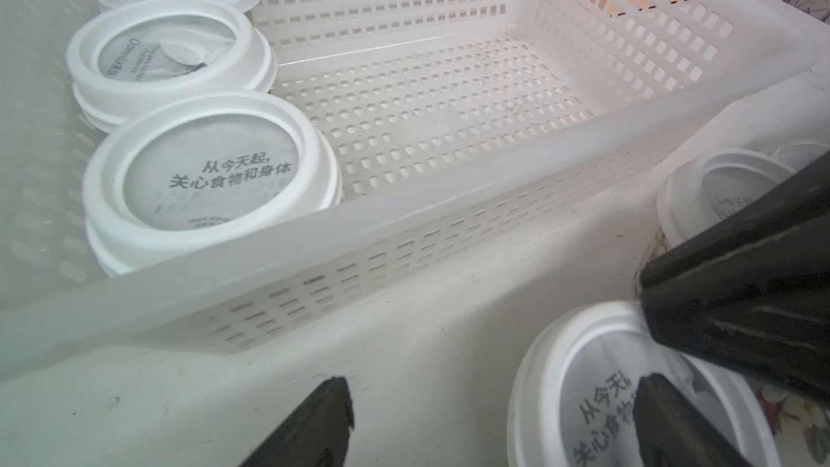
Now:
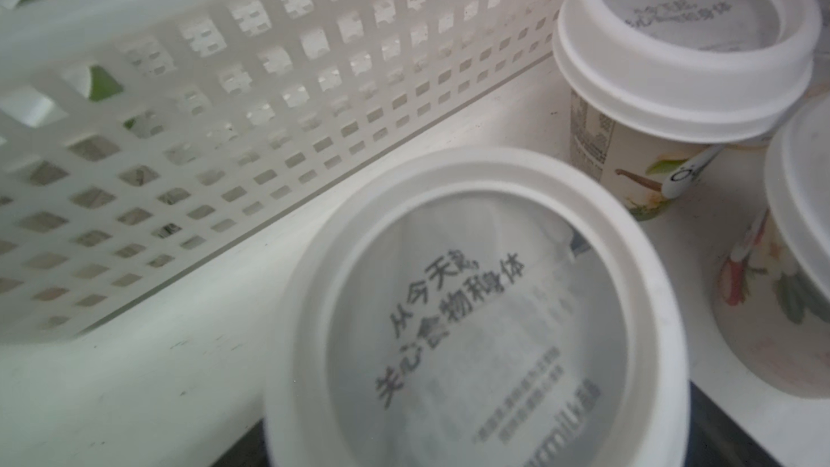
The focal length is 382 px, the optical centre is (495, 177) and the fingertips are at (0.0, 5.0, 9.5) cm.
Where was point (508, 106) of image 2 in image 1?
[583, 221]
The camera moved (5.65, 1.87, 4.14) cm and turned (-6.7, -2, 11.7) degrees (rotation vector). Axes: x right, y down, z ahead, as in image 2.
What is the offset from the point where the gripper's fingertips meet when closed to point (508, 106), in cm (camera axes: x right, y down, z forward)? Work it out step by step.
In image 1: (583, 221)
Lens distortion: small
Corrected for the turn = (583, 221) rotated by (6.7, 2, -11.7) degrees = (599, 156)
Shift in x = 599 - 508 = 91 px
Pixels from centre = 599 - 495 = 104 px
Depth = (focal length * move right - pixels from centre * move ahead) / shift = (382 * 5.65 - 104 * 4.14) / 91 = (2158.3 - 430.56) / 91 = 1727.74 / 91 = 19.0 cm
Right of the camera: about 0.7 cm
Down from the camera: about -3.3 cm
Offset = (right, down, depth) - fingertips = (0.7, -3.3, 19.0) - (0.0, 5.0, 9.5) = (0.7, -8.3, 9.5) cm
Would closing now pinch that exact spot? no
